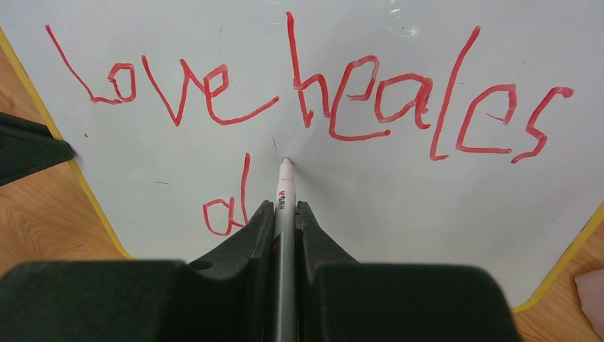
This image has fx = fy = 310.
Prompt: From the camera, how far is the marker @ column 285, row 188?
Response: About 15.5 cm.

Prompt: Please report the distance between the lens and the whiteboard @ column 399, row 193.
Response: About 18.8 cm from the camera.

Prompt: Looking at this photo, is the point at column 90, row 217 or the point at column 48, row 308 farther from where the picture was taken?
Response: My answer is the point at column 90, row 217.

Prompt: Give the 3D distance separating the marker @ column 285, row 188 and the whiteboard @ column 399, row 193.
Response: About 7.6 cm apart.

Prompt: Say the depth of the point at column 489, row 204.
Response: It's about 18.1 cm away.

